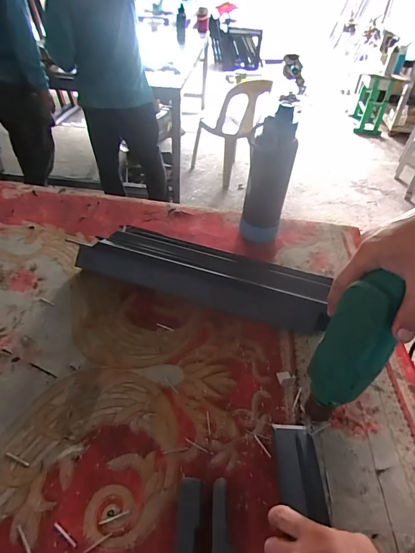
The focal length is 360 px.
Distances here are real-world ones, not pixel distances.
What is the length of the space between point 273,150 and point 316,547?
64.2cm

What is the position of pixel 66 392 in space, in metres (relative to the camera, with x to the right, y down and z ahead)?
(-0.210, 0.172, 0.529)

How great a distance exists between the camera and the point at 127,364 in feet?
1.893

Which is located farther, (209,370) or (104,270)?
(104,270)

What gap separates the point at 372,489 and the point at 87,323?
1.619ft

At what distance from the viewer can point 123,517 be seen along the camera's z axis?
1.378 feet

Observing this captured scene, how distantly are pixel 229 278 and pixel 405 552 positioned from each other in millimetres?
426

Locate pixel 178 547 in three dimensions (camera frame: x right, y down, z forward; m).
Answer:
(-0.032, 0.301, 0.394)

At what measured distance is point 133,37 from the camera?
1594 millimetres

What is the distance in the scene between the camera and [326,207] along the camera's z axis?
2.586 m

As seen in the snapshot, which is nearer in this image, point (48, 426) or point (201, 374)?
point (48, 426)

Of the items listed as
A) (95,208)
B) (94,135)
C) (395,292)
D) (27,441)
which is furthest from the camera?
(94,135)

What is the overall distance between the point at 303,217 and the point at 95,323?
215.8 cm

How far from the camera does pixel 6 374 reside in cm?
54.5

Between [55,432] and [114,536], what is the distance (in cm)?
15.4

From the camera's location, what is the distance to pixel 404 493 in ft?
1.435

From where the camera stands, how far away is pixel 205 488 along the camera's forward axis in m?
0.435

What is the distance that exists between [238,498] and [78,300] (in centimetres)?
42.5

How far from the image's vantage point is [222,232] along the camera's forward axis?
87.1 centimetres

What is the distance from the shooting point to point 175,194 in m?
2.253

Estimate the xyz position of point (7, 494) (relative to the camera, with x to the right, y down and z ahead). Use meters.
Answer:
(-0.241, 0.262, 0.428)

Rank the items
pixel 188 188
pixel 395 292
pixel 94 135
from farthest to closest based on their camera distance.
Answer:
pixel 188 188
pixel 94 135
pixel 395 292

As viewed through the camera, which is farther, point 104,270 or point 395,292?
point 104,270
